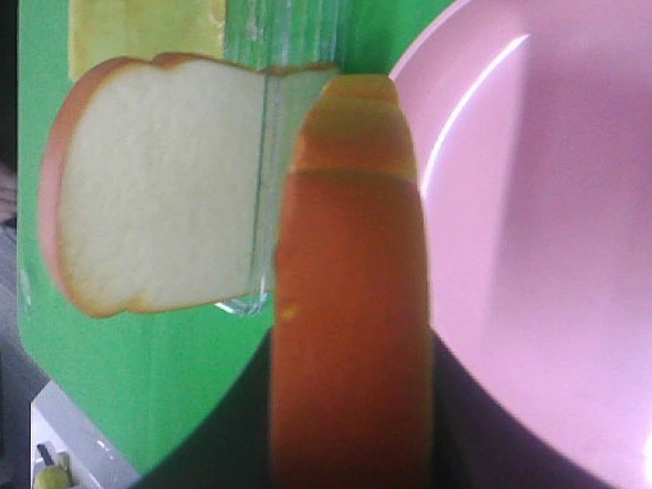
Q1. Quick one: depth of the point at (41, 442)? Use a full sentence.
A1. The distance between the lens and the point at (41, 442) is 50.6 in.

Q2. Quick one: depth of the point at (311, 98)? Use a full sentence.
A2. The distance between the lens and the point at (311, 98) is 11.1 in.

Q3. Quick one: depth of the point at (465, 351)? Use a full sentence.
A3. The distance between the lens and the point at (465, 351) is 10.0 in.

Q4. Quick one: depth of the point at (131, 180)? Use a full sentence.
A4. The distance between the lens and the point at (131, 180) is 9.1 in.

Q5. Quick one: depth of the point at (566, 303)? Use a full sentence.
A5. The distance between the lens and the point at (566, 303) is 8.9 in.

Q6. Quick one: depth of the point at (487, 375)? Use a full sentence.
A6. The distance between the lens and the point at (487, 375) is 9.8 in.

Q7. Is the point at (475, 175) nearer than 16 in to the camera or not?
A7. yes

Q8. Using depth, how far is the point at (311, 98) from the point at (465, 351)? Use a full sentence.
A8. The Euclidean distance from the point at (311, 98) to the point at (465, 351) measures 4.9 in.

